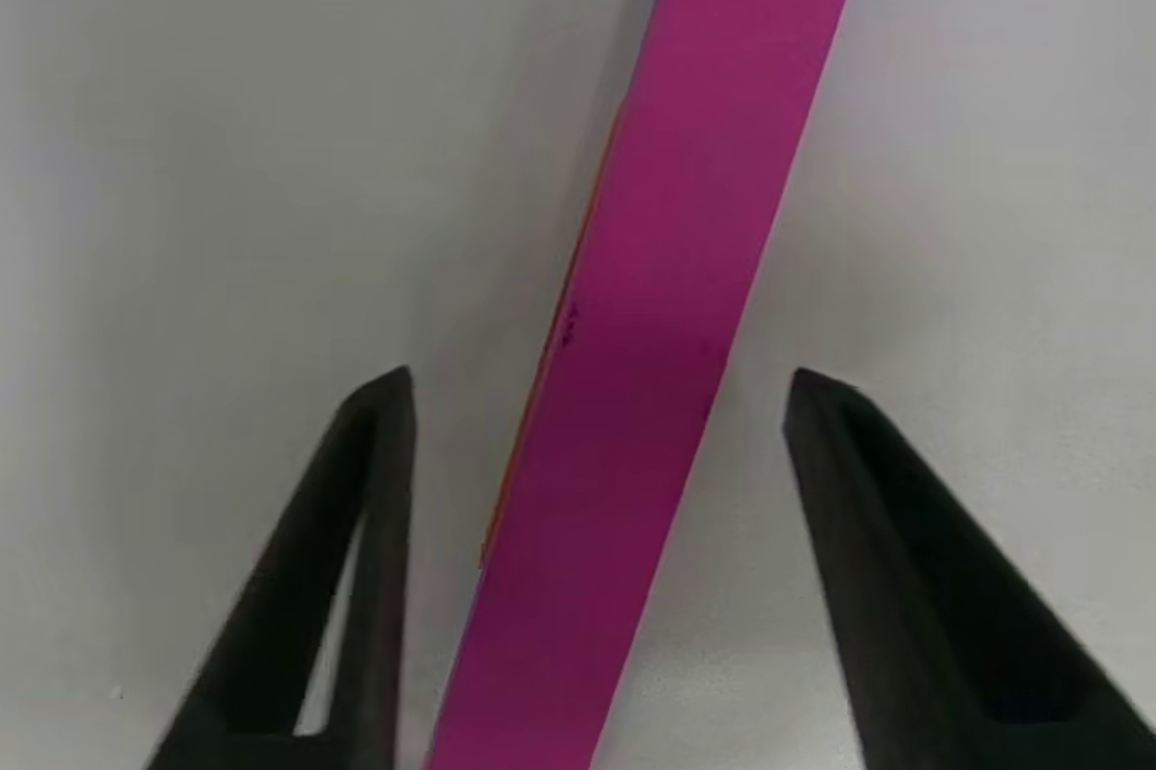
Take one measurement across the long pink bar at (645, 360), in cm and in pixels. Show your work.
True span ≈ 1.9 cm
Edges: (555, 331), (718, 384)
Span in pixels = sqrt((718 - 555)^2 + (384 - 331)^2) = 171 px
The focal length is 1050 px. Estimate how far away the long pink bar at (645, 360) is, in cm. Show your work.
Distance = focal length * true span / span in pixels = 1050 * 1.9 / 171 = 11.7 cm
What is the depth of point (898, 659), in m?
0.087
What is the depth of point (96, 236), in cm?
12.7
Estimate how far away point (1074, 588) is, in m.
0.140
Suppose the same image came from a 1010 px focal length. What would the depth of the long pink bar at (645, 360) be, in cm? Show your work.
Distance = focal length * true span / span in pixels = 1010 * 1.9 / 171 = 11.2 cm
